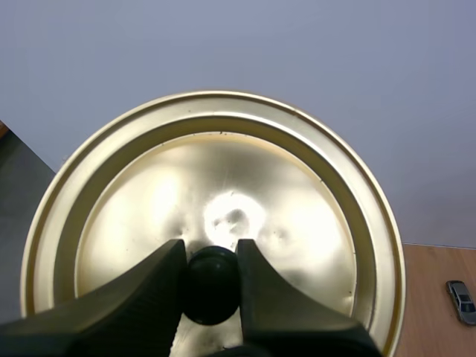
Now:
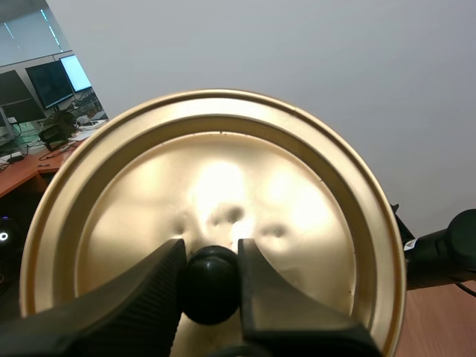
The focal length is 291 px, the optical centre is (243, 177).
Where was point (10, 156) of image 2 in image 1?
out of view
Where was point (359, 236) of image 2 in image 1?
moved
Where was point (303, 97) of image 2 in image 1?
[261, 18]
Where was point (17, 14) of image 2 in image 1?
out of view
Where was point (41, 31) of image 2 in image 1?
out of view
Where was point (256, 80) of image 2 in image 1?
out of view
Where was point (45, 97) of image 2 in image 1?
out of view
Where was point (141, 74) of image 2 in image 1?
out of view
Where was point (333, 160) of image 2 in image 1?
moved
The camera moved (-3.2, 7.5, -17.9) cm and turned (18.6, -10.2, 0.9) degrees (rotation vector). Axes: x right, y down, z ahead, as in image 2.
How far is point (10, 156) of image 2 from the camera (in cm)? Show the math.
Same point in image 1: out of view, so can't triangulate
Depth ≈ 223.9 cm
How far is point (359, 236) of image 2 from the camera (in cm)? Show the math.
Same point in image 1: it moved, so can't triangulate
Depth ≈ 14.2 cm
